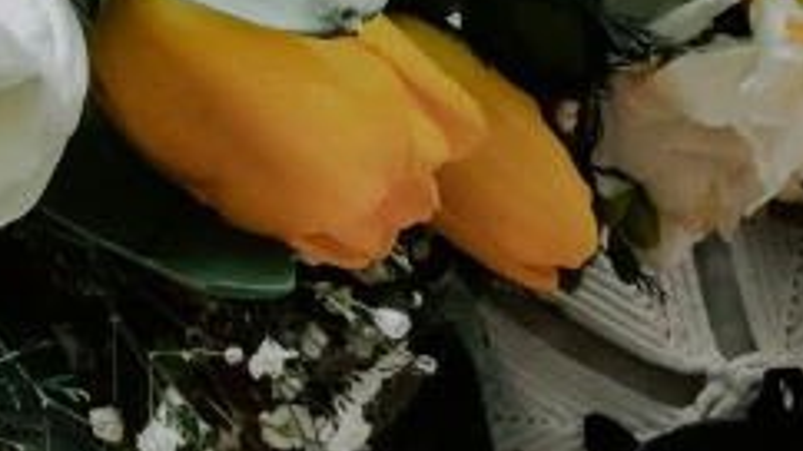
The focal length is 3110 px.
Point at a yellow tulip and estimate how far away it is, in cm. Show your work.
Pixel: (283, 121)
Edges: (91, 48), (433, 174)
Size in the image = √((433 - 91)² + (174 - 48)²) = 364 px
Real size ≈ 5.1 cm
Distance from the camera = focal length · real size / size in the image = 3110 · 5.1 / 364 = 43.6 cm
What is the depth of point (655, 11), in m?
0.509
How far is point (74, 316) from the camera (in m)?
0.494
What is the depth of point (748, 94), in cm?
49.7
